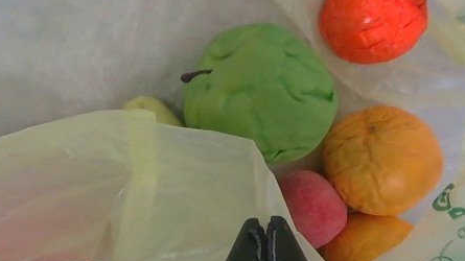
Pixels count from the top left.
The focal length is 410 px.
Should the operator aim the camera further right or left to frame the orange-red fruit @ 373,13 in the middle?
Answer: right
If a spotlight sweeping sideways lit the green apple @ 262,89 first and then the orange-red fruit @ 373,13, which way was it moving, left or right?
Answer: right
